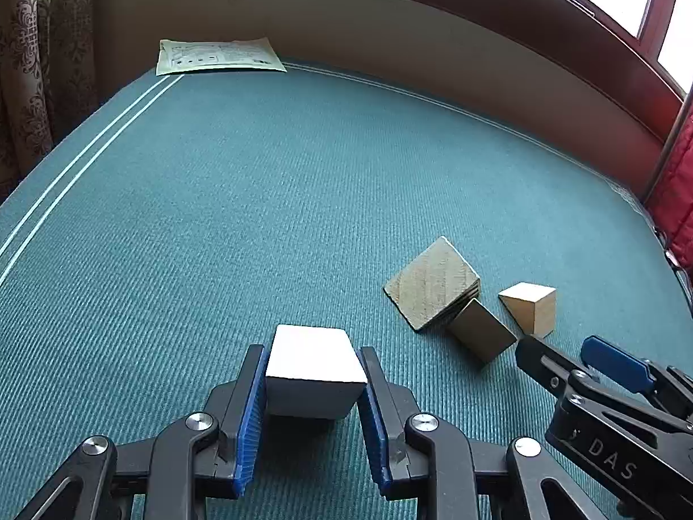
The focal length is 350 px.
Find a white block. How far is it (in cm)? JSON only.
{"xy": [316, 375], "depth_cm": 9.9}
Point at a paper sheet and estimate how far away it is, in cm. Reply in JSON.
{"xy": [177, 54], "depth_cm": 34.1}
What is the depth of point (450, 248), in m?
0.163
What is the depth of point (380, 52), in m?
0.419
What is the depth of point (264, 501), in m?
0.103
